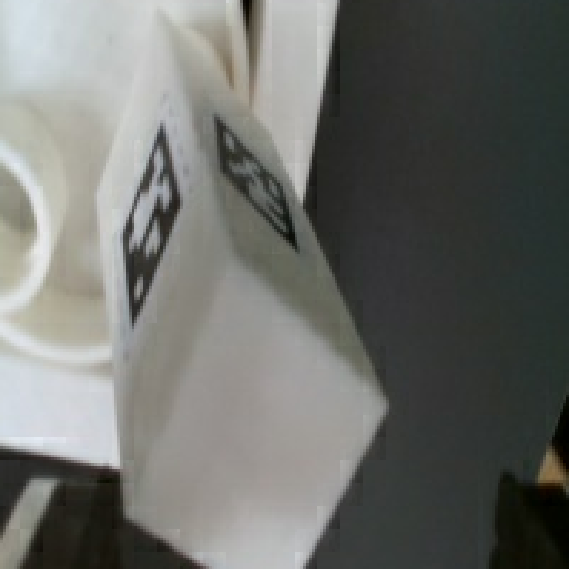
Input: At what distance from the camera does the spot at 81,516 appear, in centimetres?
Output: Approximately 7 cm.
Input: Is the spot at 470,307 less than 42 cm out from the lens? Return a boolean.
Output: true
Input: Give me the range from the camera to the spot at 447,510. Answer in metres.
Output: I'd say 0.24 m.
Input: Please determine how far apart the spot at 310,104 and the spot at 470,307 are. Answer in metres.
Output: They're about 0.11 m apart.
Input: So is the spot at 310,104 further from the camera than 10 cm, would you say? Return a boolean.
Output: true
